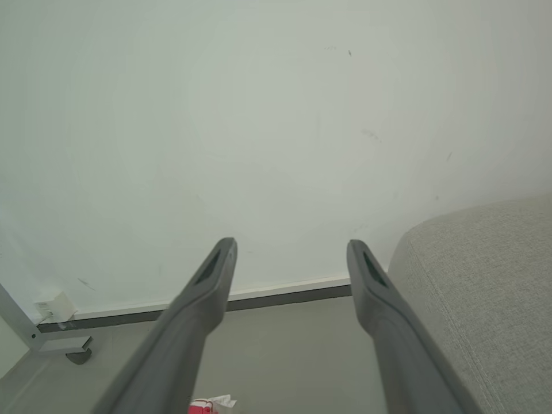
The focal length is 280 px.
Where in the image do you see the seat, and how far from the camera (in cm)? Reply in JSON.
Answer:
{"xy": [531, 298], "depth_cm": 22.8}

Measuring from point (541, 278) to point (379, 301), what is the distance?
11.07 inches

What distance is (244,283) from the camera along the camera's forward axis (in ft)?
2.667

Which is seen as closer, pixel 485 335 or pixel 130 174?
pixel 485 335

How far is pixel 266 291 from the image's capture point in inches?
31.68

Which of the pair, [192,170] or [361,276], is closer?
[361,276]

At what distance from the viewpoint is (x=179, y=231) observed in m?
0.767

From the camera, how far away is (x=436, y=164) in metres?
0.605

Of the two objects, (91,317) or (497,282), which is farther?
(91,317)

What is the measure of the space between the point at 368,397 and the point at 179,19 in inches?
32.49

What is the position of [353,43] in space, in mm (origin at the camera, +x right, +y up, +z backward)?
(147, 309, -539)

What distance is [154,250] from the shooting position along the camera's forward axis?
2.638ft

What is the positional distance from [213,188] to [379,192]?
1.317 feet

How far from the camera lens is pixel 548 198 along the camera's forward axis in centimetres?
33.9

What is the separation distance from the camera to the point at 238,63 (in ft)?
1.911

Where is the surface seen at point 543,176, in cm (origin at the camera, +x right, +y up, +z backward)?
(60.5, 7.2, -58.0)

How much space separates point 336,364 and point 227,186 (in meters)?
0.487

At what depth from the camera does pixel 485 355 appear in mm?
217
